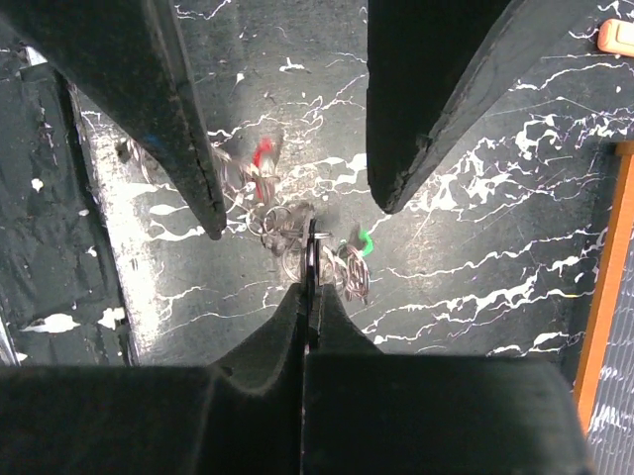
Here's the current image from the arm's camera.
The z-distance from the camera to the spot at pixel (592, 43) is 0.339 metres.
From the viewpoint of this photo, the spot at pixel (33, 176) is 0.266 metres away.
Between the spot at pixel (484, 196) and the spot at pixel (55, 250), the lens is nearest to the spot at pixel (55, 250).
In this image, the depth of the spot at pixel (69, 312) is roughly 0.285 metres.
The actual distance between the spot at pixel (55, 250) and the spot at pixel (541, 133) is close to 0.367 metres.
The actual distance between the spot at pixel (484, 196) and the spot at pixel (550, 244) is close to 0.084 metres.
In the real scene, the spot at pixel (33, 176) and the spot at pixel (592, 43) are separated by 0.421 metres, point to point.
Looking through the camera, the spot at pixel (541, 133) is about 0.343 metres away.
